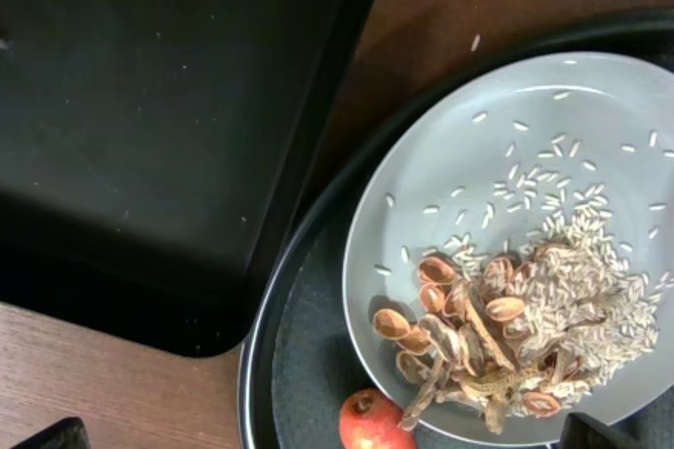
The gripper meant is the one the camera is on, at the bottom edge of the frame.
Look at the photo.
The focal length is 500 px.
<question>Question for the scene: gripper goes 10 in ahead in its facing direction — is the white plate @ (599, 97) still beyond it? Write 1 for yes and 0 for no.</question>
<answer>0</answer>
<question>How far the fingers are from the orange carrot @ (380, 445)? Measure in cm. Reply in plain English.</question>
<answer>The gap between the jaw tips and the orange carrot @ (380, 445) is about 16.0 cm.</answer>
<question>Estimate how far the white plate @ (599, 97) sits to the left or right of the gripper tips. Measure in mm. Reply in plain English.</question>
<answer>The side offset from the fingertips to the white plate @ (599, 97) works out to 117 mm to the right.</answer>
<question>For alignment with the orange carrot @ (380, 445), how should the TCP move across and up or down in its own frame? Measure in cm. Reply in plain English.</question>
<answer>In the gripper's own frame, pointing the fingers straight at the orange carrot @ (380, 445) calls for a shift of 2.6 cm to the right and 11.3 cm down.</answer>
